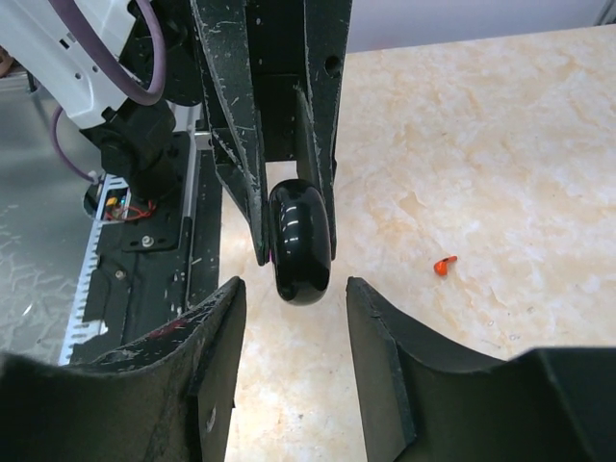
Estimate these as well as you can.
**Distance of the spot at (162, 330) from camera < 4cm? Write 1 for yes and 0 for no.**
0

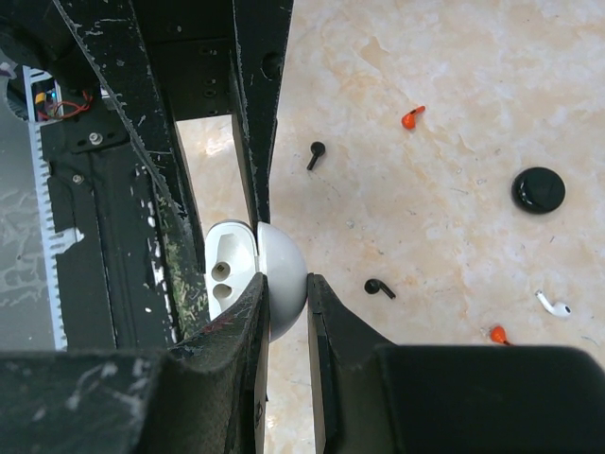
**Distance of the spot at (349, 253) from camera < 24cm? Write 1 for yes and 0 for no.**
0

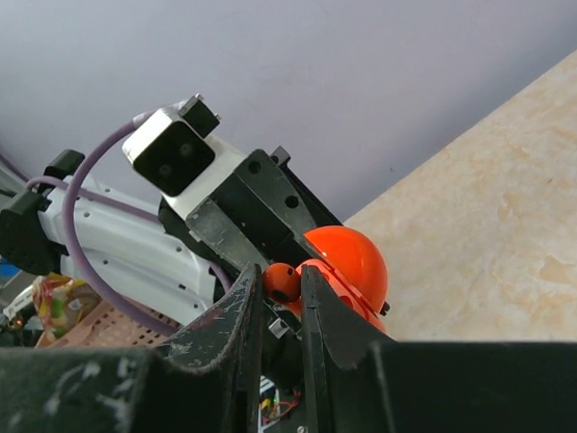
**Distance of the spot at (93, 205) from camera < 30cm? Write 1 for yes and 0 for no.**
0

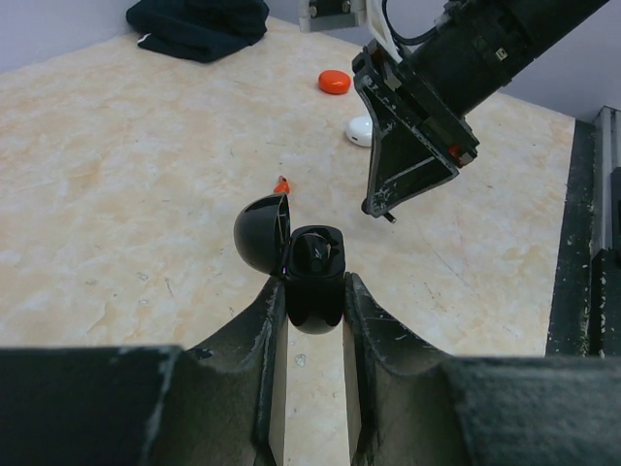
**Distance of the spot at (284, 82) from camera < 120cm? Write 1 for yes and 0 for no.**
1

